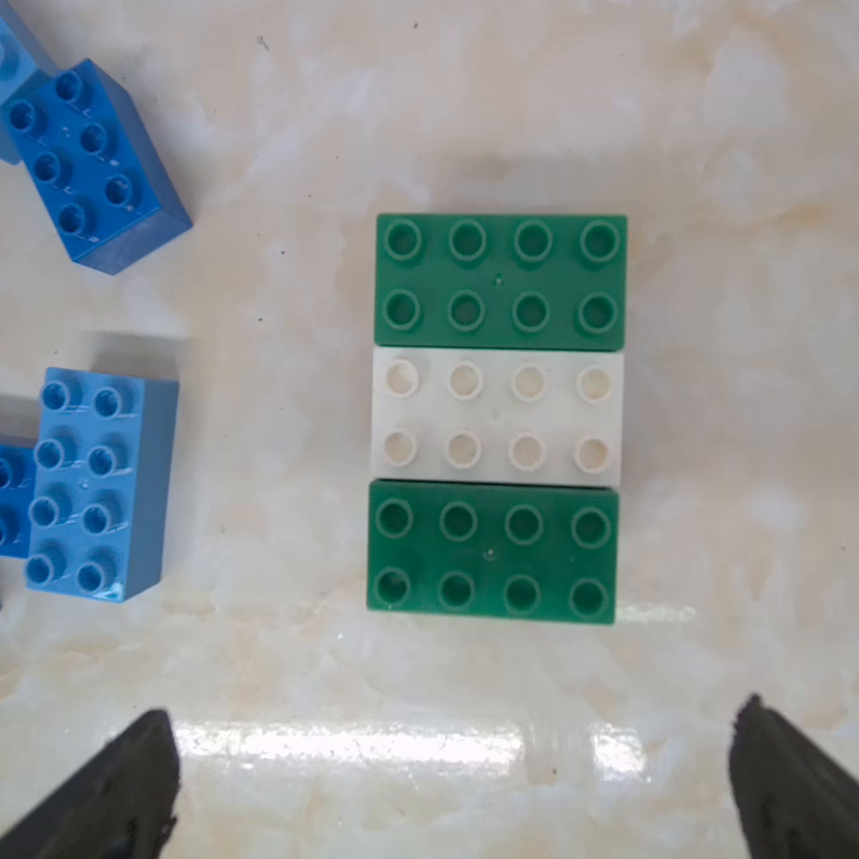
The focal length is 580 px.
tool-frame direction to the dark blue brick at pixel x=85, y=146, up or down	Up
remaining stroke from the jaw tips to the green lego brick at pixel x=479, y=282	8 cm
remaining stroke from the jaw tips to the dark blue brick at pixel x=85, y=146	12 cm
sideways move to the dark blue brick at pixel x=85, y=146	Left 11 cm
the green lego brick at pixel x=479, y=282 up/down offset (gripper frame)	Up 5 cm
